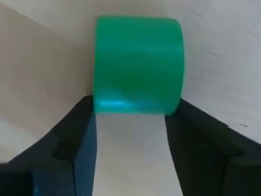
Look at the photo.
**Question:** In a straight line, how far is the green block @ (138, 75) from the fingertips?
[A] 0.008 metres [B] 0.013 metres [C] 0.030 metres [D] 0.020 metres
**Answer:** [C] 0.030 metres

